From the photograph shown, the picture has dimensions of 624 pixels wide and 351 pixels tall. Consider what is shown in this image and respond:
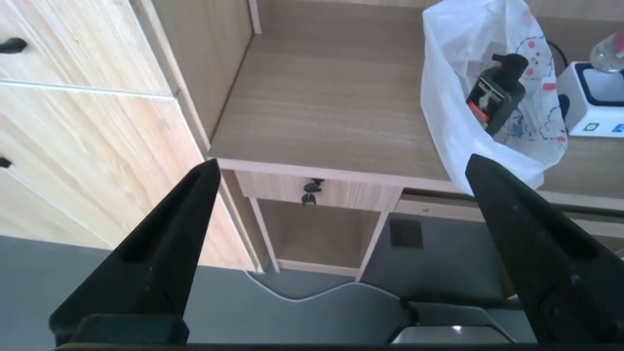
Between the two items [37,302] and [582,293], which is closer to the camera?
[582,293]

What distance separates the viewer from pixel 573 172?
501 mm

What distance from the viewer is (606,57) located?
54.4cm

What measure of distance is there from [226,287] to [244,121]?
75.6 cm

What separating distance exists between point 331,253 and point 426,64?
0.683 metres

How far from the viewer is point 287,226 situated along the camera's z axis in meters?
1.097

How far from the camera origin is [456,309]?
3.522 feet

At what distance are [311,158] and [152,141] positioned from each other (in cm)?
25.4

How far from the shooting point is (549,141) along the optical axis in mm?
445

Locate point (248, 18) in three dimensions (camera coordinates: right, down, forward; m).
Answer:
(-0.123, -0.330, 0.642)

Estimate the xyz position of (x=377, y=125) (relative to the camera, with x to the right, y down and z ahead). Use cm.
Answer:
(11.5, -9.9, 54.9)

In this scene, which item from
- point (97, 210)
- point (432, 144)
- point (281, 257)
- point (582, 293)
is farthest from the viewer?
point (281, 257)

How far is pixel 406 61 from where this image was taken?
0.643 metres

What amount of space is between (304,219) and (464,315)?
2.018 feet

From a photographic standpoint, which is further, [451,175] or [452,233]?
[452,233]

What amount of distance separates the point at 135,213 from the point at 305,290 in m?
0.605

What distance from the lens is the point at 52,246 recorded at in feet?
4.079

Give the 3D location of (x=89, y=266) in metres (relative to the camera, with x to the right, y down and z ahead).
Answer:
(-0.815, 0.306, 1.194)

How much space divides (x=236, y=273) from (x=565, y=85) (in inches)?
40.96

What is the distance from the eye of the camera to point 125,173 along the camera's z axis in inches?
23.91

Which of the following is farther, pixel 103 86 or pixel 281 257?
pixel 281 257

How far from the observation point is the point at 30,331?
3.527 feet

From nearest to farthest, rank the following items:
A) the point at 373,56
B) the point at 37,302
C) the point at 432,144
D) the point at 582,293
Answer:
the point at 582,293, the point at 432,144, the point at 373,56, the point at 37,302
